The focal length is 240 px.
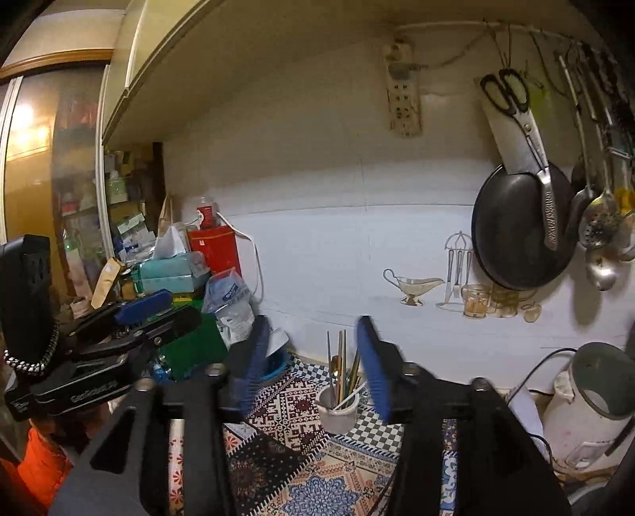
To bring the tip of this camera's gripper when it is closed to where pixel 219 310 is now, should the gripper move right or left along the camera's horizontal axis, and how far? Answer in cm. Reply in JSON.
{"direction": "left", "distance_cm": 23.2}

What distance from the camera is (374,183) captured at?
468mm

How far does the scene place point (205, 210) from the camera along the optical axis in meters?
0.688

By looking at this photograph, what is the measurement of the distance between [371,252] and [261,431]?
1.600 ft

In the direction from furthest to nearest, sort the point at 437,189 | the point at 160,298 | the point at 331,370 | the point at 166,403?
1. the point at 331,370
2. the point at 437,189
3. the point at 160,298
4. the point at 166,403

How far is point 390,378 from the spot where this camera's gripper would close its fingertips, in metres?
0.060

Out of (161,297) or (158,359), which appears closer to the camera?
(161,297)

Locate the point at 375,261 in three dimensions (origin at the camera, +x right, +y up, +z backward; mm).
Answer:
(140, 1, -517)

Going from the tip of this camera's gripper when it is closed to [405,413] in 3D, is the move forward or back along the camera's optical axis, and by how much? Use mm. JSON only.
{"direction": "back", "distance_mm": 67}

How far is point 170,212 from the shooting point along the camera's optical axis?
2.698 feet

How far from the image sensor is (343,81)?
423mm

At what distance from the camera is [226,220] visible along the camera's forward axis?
740 mm

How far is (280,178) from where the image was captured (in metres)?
0.588

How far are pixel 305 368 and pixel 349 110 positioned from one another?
68.1 cm

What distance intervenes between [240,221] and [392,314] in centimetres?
49.7

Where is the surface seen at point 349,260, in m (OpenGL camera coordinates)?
(0.087, 0.003, -0.552)

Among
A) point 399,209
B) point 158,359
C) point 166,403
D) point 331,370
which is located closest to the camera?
point 166,403

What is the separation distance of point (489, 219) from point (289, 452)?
1.919ft

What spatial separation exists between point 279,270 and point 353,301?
0.223 m

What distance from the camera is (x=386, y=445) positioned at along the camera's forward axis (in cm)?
39.4

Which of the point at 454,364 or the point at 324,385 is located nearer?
the point at 454,364

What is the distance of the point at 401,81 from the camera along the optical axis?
0.341m

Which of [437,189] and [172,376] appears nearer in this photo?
[437,189]

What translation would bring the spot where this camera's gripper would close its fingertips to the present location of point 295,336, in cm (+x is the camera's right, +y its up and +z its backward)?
(-4.6, -18.7, -58.6)

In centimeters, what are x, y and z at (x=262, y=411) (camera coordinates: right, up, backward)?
(-12.4, -38.0, -53.0)

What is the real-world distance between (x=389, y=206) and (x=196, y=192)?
67.8 centimetres

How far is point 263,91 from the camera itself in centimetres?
53.3
